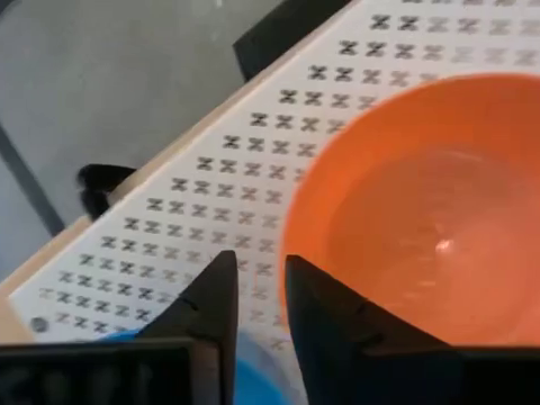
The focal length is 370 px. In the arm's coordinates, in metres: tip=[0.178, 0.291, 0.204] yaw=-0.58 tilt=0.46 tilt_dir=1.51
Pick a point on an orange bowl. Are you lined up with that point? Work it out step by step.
Orange bowl: pixel (439, 212)
Going straight down, the gripper lands at: (285, 254)
Gap right in the picture ≈ 0.064 m
Gap up in the picture ≈ 0.018 m
Picture right, in the arm's axes = (cos(yaw), sin(yaw)) = (cos(-0.58), sin(-0.58)) = (0.836, -0.548)
Picture up, in the arm's axes = (-sin(yaw), cos(yaw)) = (0.548, 0.836)
Move = gap right × picture right + gap up × picture up = 0.064 × (0.836, -0.548) + 0.018 × (0.548, 0.836) = (0.063, -0.020) m
Goal = tip + move = (0.178, 0.291) + (0.063, -0.020) = (0.241, 0.271) m
Distance to move = √(0.063² + (-0.020)²) = 0.066 m
Lined up (within 0.02 m)? 0.066 ≥ 0.02, so no
